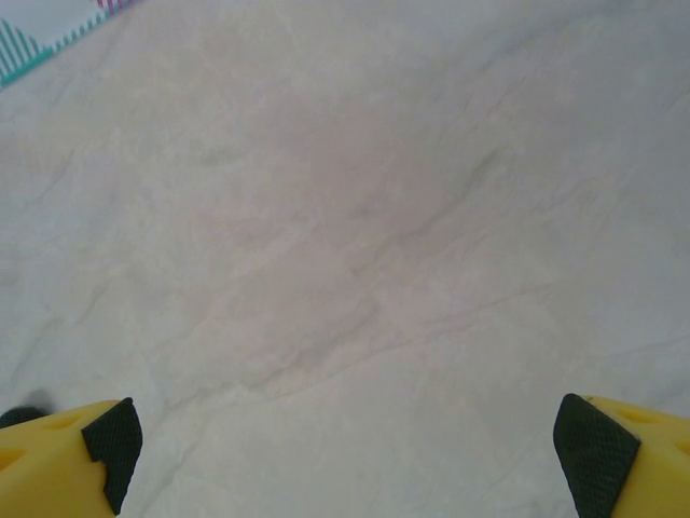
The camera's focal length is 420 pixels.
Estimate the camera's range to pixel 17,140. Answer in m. Roughly 0.415 meters
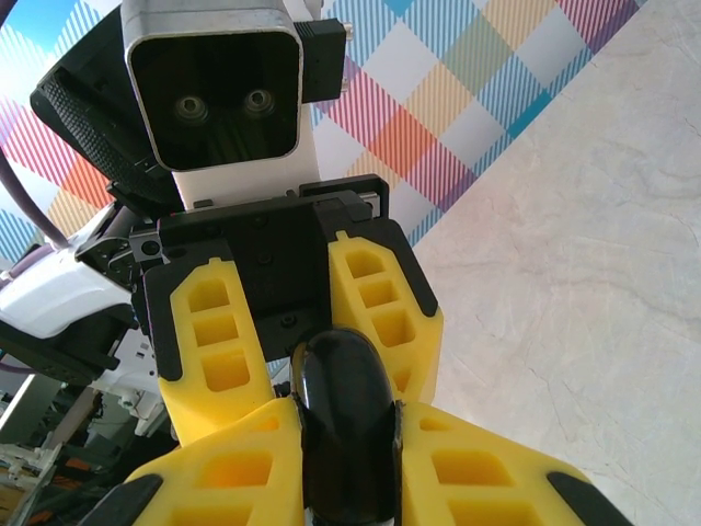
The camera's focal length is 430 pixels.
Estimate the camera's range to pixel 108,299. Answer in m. Roughly 0.306 meters
